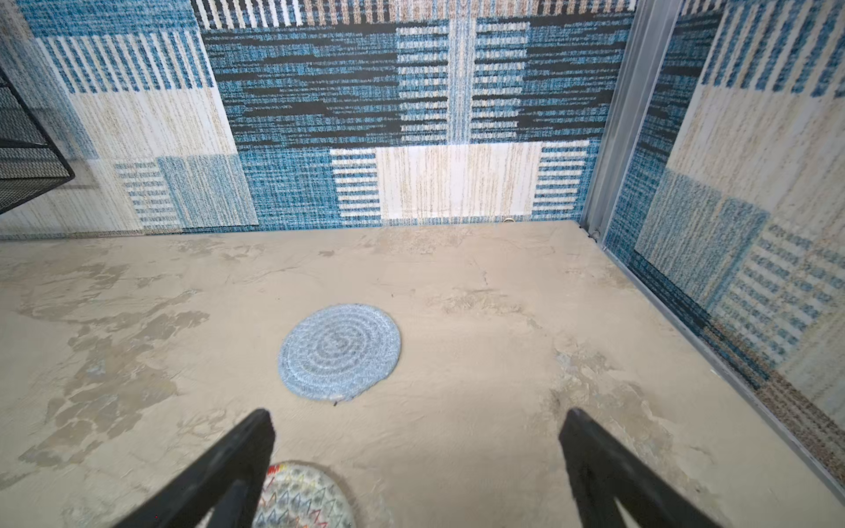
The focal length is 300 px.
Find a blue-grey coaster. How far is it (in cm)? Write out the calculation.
Location: (339, 354)
Opposite edges: (286, 385), (390, 318)
Apparent span = √((390 - 286)² + (385 - 318)²) = 124 px
Actual span ≈ 10.6 cm
Depth = focal length × actual span / apparent span = 300 × 10.6 / 124 = 25.6 cm
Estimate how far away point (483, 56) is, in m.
0.398
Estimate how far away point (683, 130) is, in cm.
34.0
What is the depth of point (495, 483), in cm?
18.6
